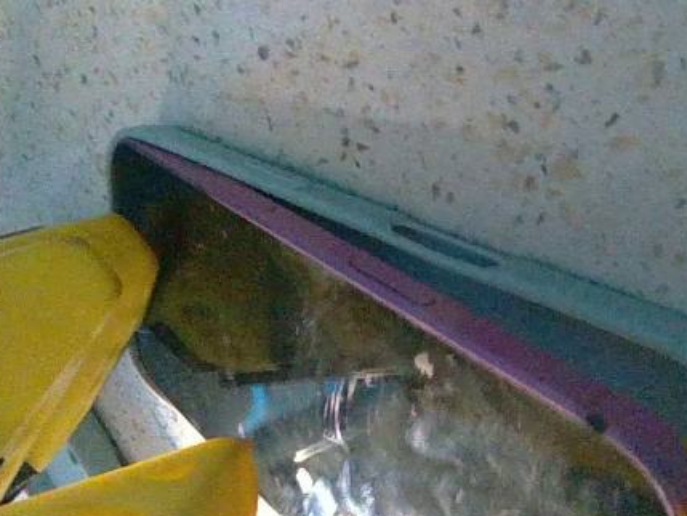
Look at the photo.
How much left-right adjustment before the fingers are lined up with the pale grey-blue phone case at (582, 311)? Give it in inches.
right: 0.8 inches
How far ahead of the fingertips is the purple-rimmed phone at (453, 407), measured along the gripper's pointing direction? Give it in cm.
0.8 centimetres
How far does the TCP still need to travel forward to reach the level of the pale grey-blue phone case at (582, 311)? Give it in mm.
14 millimetres
